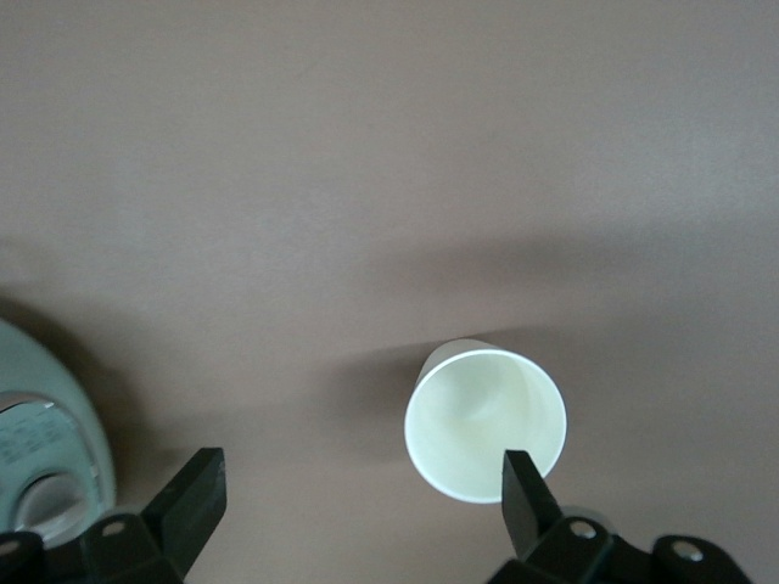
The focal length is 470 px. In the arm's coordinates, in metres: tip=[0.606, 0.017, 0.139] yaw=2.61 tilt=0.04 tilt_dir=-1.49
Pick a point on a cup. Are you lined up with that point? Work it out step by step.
Cup: at (482, 402)
Going straight down, the gripper lands at: (382, 378)
Gap right in the image ≈ 0.065 m
Gap up in the image ≈ -0.014 m
Image right, in the arm's axes = (cos(yaw), sin(yaw)) = (cos(2.61), sin(2.61)) = (-0.862, 0.507)
Image up, in the arm's axes = (-sin(yaw), cos(yaw)) = (-0.507, -0.862)
Move = gap right × image right + gap up × image up = 0.065 × (-0.862, 0.507) + (-0.014) × (-0.507, -0.862) = (-0.049, 0.045) m
New position = tip + move = (0.606, 0.017) + (-0.049, 0.045) = (0.557, 0.062) m
Length of the move = √((-0.049)² + 0.045²) = 0.067 m
Lined up (within 0.02 m)? 0.067 ≥ 0.02, so no
